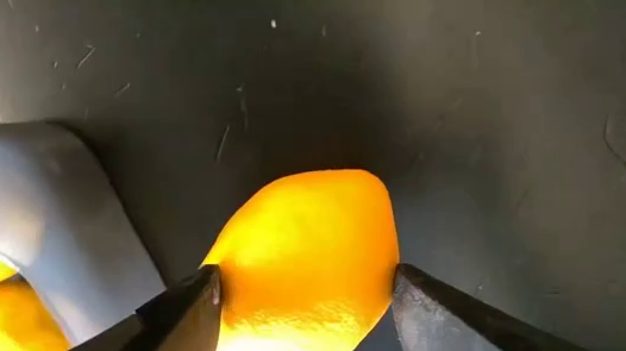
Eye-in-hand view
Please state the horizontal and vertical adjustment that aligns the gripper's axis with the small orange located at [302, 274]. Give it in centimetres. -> 0.3 to the left and 0.9 up
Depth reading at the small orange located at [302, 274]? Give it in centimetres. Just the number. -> 9.6
